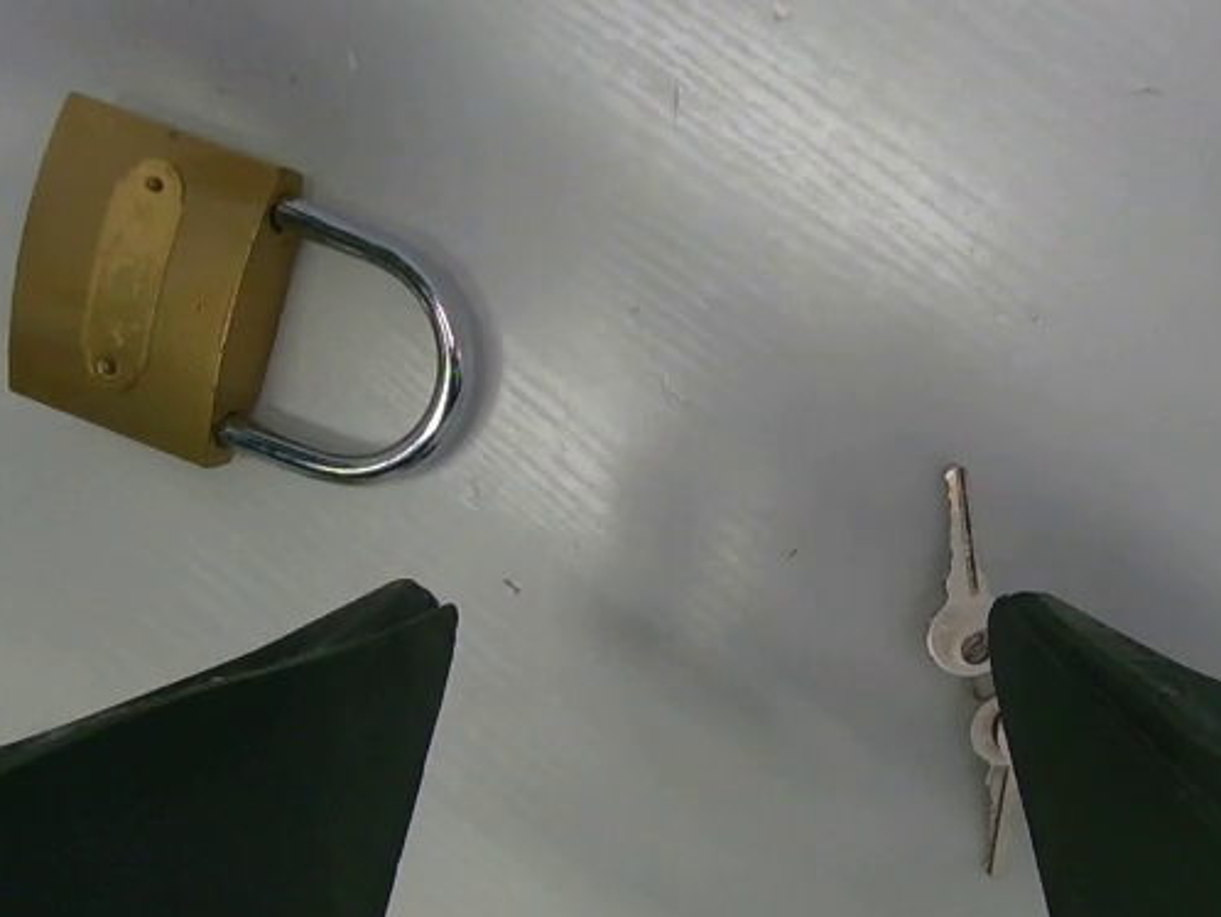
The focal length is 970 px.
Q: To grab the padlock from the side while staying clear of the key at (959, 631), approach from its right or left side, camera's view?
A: left
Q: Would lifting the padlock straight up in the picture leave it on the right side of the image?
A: no
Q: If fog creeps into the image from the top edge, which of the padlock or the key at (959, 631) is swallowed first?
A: the padlock
